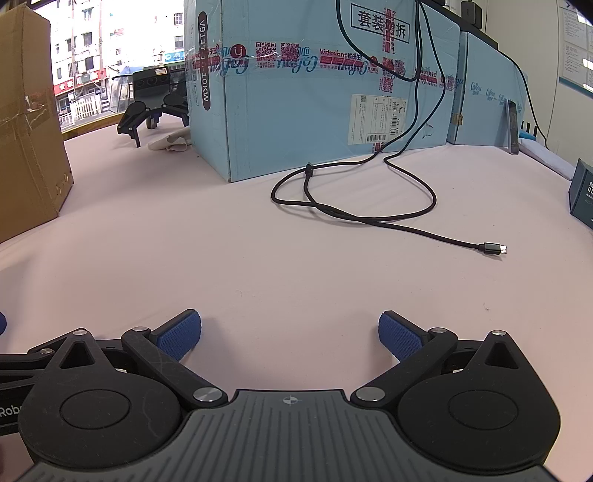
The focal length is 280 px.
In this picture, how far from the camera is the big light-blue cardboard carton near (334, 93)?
It's about 30.2 centimetres away.

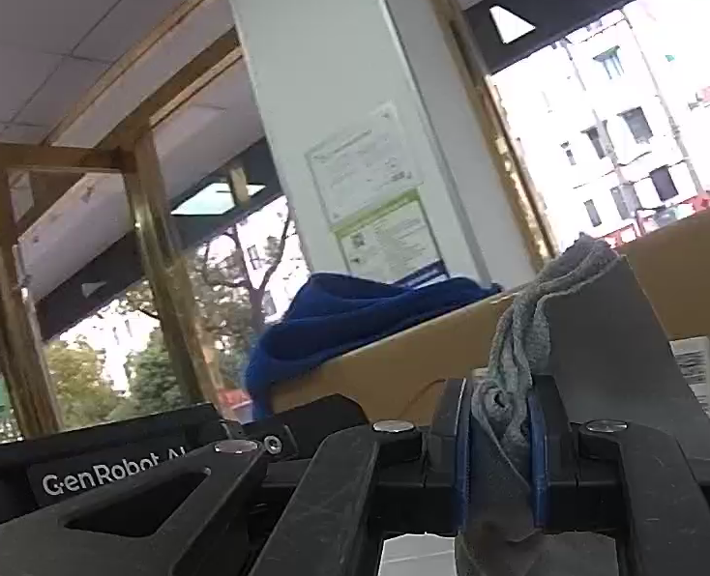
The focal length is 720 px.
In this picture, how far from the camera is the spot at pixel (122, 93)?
It's about 321.4 centimetres away.

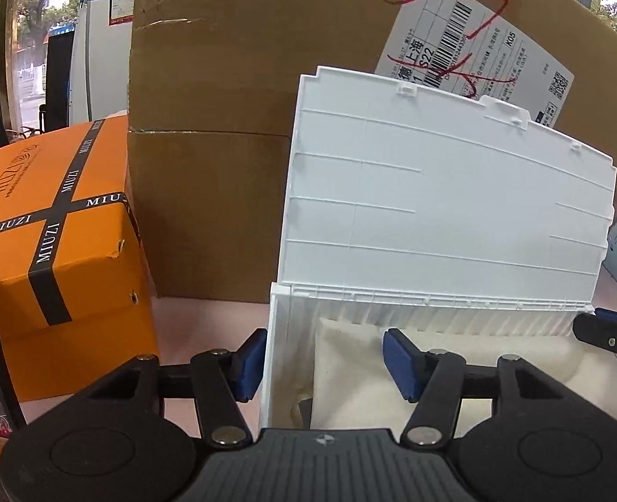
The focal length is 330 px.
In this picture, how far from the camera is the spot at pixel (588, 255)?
It's about 15.3 centimetres away.

